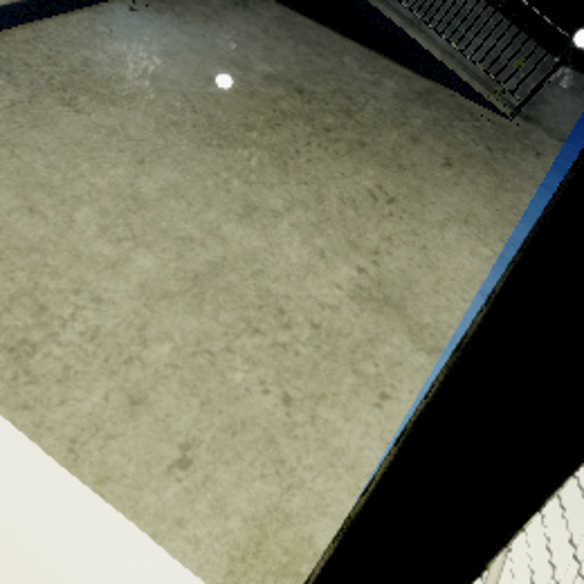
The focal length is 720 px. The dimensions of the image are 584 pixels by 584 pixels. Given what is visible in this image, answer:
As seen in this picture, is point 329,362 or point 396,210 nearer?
point 329,362

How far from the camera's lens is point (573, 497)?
13.9 feet

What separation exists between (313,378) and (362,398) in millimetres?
306

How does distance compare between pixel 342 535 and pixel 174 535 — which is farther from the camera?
pixel 174 535

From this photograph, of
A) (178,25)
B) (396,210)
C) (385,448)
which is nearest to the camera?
(385,448)

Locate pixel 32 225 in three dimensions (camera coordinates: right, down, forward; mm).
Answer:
(-1622, -436, 4444)

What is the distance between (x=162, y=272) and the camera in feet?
14.7

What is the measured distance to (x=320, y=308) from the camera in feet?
15.4

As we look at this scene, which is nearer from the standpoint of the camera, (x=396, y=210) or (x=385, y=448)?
(x=385, y=448)

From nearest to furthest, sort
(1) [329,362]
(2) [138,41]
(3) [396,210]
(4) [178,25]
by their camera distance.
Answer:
(1) [329,362] < (3) [396,210] < (2) [138,41] < (4) [178,25]

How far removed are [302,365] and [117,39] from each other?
3.85m

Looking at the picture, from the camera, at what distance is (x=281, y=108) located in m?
6.35

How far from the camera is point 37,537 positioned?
306cm

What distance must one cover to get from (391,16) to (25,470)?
6279 millimetres

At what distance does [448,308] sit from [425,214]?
3.48 feet

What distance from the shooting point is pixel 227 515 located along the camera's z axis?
3532mm

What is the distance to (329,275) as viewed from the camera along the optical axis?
4.94 m

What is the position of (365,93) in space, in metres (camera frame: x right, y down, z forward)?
(0.73, -2.03, 7.05)

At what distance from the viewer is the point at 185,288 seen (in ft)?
14.6

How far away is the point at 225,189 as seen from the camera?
527 centimetres

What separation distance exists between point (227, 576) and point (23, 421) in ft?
3.94

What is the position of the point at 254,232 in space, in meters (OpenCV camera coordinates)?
(-0.26, -0.44, 5.02)

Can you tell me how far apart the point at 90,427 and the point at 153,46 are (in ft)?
13.6
